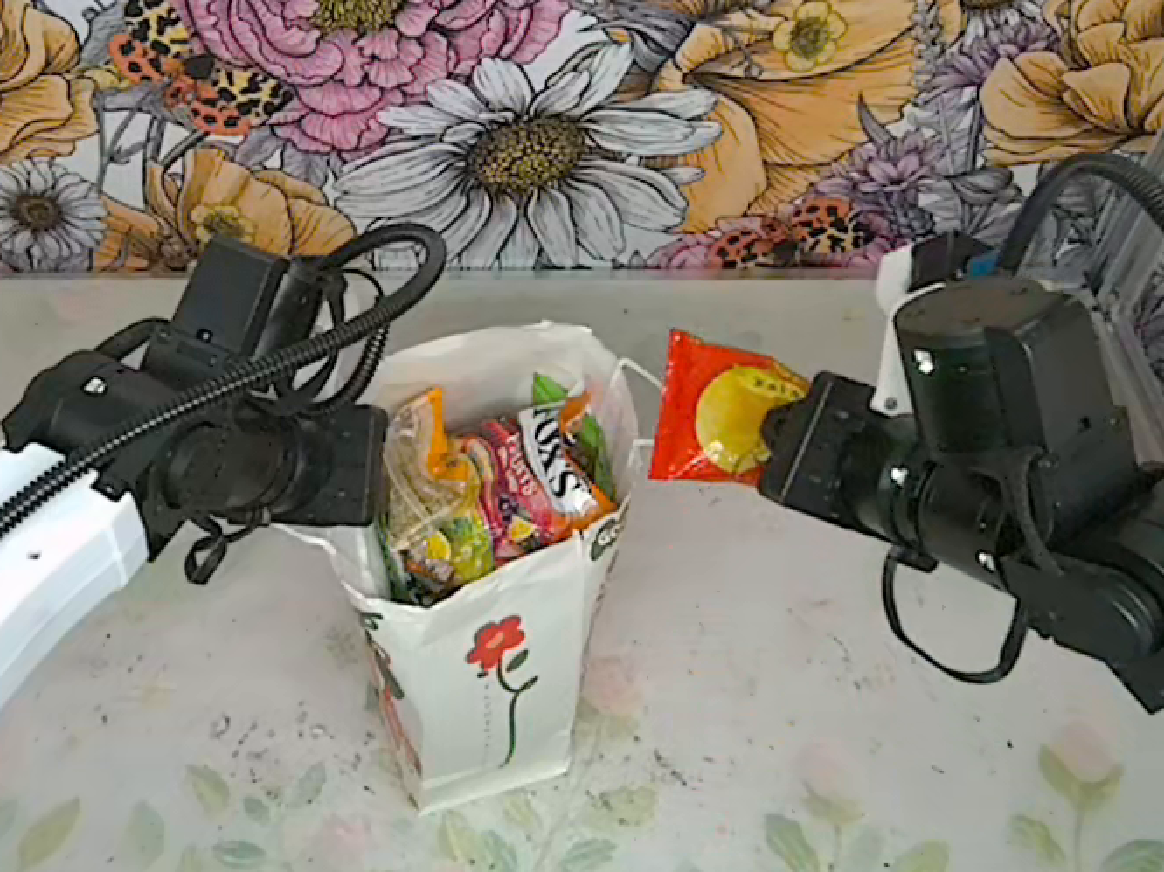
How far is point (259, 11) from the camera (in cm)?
105.0
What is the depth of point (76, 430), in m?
0.540
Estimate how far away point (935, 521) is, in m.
0.552
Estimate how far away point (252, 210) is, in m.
1.209
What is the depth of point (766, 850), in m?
0.901
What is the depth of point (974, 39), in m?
1.085
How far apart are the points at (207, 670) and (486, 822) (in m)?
0.233
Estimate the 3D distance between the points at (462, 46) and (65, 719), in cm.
60.5
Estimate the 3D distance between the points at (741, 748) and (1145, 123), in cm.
66.5
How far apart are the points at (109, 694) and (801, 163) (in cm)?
73.7
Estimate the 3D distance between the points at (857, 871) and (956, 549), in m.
0.434
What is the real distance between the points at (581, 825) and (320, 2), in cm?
64.7
